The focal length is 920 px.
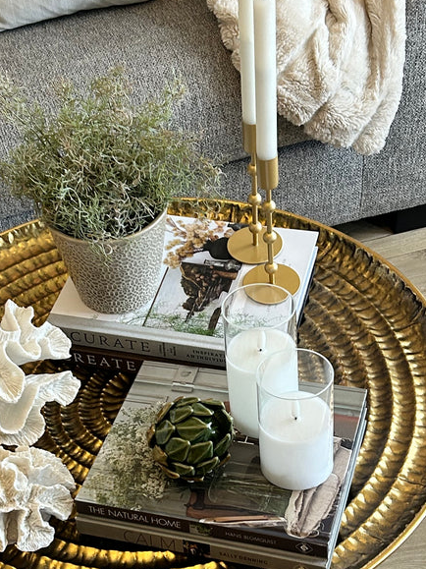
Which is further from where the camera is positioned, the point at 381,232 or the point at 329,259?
the point at 381,232

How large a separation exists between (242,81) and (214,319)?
272mm

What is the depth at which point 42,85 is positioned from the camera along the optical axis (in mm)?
1569

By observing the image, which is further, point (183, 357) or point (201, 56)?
point (201, 56)

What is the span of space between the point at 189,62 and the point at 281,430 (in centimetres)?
93

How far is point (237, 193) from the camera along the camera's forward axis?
175cm

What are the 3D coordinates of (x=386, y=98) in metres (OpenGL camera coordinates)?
(0.30, 0.32, -1.64)

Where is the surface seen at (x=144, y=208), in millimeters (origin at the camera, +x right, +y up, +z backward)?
(-76, 83, -1023)

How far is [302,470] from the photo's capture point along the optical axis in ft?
2.87

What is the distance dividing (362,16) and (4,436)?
1.00 metres

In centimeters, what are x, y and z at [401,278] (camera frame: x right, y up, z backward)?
(24, 1, -121)

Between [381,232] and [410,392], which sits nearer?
[410,392]

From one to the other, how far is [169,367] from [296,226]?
350 mm

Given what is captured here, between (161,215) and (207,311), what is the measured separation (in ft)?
0.42

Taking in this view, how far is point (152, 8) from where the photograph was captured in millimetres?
1749

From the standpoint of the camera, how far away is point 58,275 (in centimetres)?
126

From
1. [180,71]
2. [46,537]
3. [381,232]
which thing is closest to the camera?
[46,537]

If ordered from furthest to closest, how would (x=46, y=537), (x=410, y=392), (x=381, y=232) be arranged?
(x=381, y=232), (x=410, y=392), (x=46, y=537)

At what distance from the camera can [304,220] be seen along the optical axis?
131cm

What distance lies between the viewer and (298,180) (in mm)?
1757

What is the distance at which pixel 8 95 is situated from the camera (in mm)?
1179

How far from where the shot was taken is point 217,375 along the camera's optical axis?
3.40 feet

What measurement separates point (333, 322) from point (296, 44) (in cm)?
59
